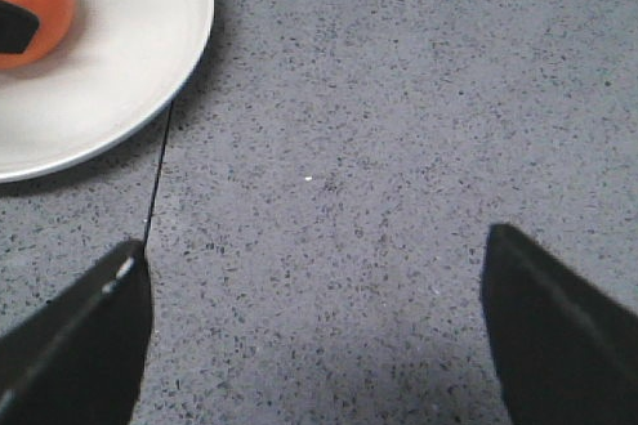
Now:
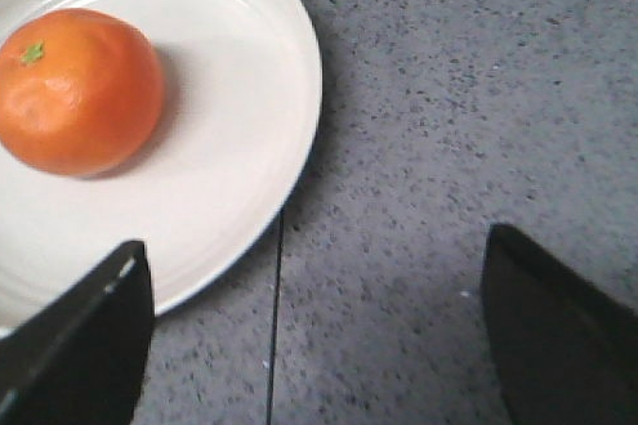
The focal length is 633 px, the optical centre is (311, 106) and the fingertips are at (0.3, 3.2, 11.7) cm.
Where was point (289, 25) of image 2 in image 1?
out of view
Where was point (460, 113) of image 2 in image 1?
[321, 56]
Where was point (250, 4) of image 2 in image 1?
out of view
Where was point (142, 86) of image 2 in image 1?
out of view
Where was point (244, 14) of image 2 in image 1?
out of view
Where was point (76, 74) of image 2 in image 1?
out of view
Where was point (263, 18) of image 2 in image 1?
out of view
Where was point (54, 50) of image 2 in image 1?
out of view
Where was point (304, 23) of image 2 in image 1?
out of view
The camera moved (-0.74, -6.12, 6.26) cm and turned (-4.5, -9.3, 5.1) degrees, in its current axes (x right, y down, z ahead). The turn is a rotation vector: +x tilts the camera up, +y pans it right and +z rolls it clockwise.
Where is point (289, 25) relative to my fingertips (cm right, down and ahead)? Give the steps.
Same point in image 1: out of view, so can't triangulate
Depth by eye ~ 29.2 cm
Right of the camera = (x - centre x) * depth / focal length = (289 - 311) * 29.2 / 633 = -1.0 cm
Down from the camera = (y - centre y) * depth / focal length = (25 - 106) * 29.2 / 633 = -3.7 cm
Offset = (right, down, depth) - fingertips = (-1.0, -3.7, 29.2) - (0.3, 3.2, 11.7) = (-1.3, -6.9, 17.5) cm
Between the fingers? no
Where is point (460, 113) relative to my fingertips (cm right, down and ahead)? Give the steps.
Same point in image 1: (321, 56)
Lens distortion: small
Without the rotation = (321, 56) rotated by (4.5, 9.3, -5.1) degrees = (419, -1)
Shift in y = -1 - 113 = -114 px
Pixels from centre = -1 - 106 = -107 px
Depth = (focal length * move down - pixels from centre * move ahead) / shift = (633 * (-6.12) - (-107) * 6.26) / (-114) = (-3873.96 - (-669.82)) / (-114) = -3204.14 / (-114) = 28.1 cm
Right of the camera = (x - centre x) * depth / focal length = (460 - 311) * 28.1 / 633 = 6.6 cm
Down from the camera = (y - centre y) * depth / focal length = (113 - 106) * 28.1 / 633 = 0.3 cm
Offset = (right, down, depth) - fingertips = (6.6, 0.3, 28.1) - (0.3, 3.2, 11.7) = (6.3, -2.9, 16.4) cm
Between the fingers? no
